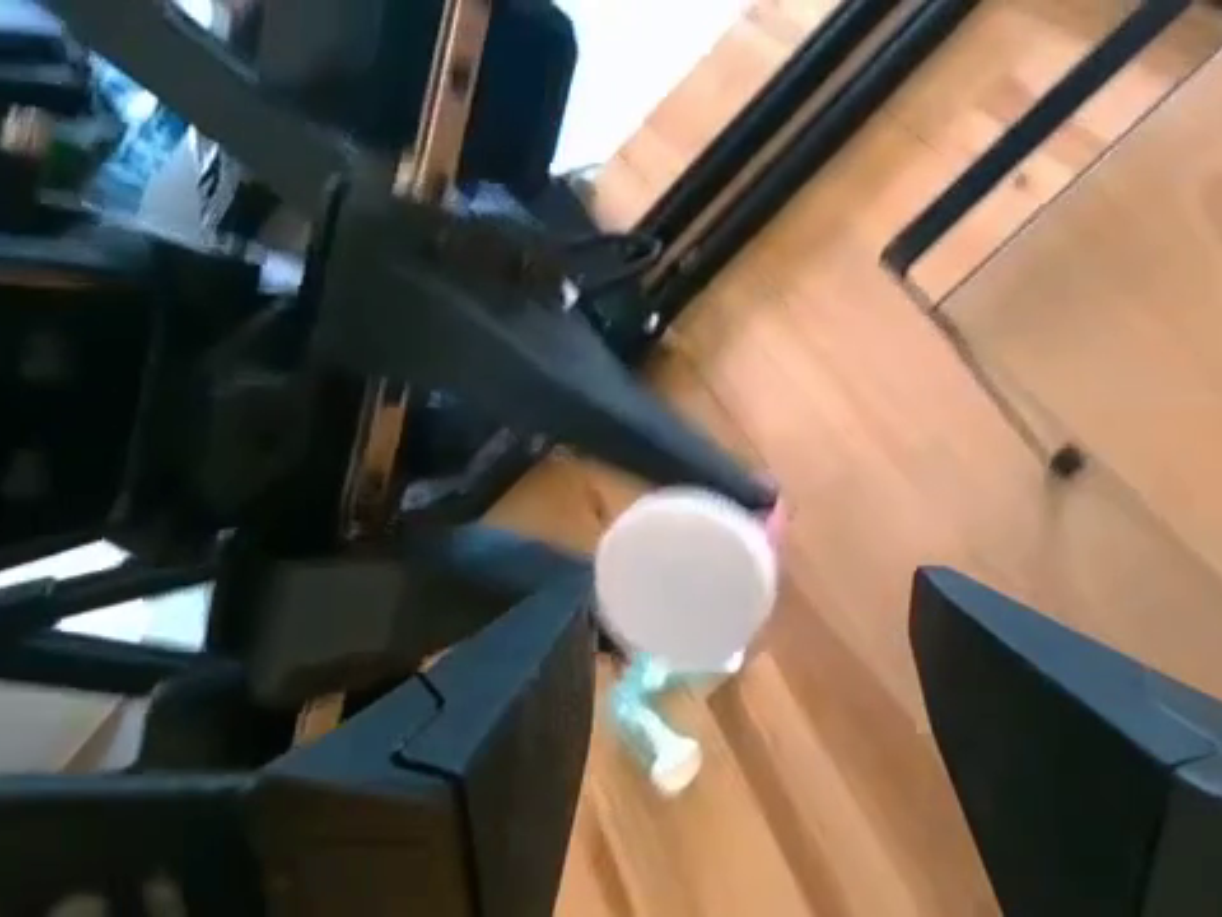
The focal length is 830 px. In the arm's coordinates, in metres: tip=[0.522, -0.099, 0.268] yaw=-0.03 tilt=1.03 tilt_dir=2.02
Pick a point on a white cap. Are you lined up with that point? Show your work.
White cap: pixel (686, 569)
Going straight down, the gripper lands at: (1048, 737)
Gap right in the picture: about -0.018 m
Gap up in the picture: about 0.010 m
Picture right, in the arm's axes = (cos(yaw), sin(yaw)) = (cos(-0.03), sin(-0.03)) = (1.000, -0.030)
Picture up, in the arm's axes = (-sin(yaw), cos(yaw)) = (0.030, 1.000)
Move = gap right * picture right + gap up * picture up = -0.018 * (1.000, -0.030) + 0.010 * (0.030, 1.000) = (-0.018, 0.011) m
Target = tip + move = (0.522, -0.099) + (-0.018, 0.011) = (0.504, -0.088) m
Distance to move = sqrt((-0.018)^2 + 0.011^2) = 0.021 m
Lined up (within 0.02 m)? 0.021 >= 0.02, so no
